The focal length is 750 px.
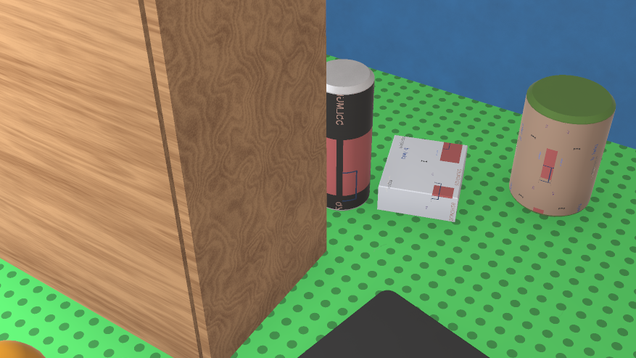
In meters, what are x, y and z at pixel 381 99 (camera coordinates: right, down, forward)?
(0.071, -0.089, 0.845)

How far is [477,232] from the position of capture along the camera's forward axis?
26.51 inches

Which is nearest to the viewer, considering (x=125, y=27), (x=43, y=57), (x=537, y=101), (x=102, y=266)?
(x=125, y=27)

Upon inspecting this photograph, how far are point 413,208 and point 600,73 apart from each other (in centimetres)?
43.0

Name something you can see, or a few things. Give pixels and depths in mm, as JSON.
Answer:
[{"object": "box", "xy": [423, 178], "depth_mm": 688}, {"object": "can", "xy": [560, 144], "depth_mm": 635}]

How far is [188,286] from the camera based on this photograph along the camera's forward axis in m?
0.500

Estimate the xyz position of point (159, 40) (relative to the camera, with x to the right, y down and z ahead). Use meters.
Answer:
(-0.080, -0.070, 0.383)

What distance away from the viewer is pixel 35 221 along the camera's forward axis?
57.4cm

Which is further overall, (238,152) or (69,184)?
(69,184)

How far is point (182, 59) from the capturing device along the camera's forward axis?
1.319 ft

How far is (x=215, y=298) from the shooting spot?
0.519m

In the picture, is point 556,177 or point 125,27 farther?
point 556,177

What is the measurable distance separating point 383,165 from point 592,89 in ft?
0.684

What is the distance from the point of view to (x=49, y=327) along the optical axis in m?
0.593

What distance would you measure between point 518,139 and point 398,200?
121mm

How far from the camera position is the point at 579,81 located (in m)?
0.662

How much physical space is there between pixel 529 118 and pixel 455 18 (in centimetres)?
43.1

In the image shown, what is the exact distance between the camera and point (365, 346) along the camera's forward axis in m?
0.561
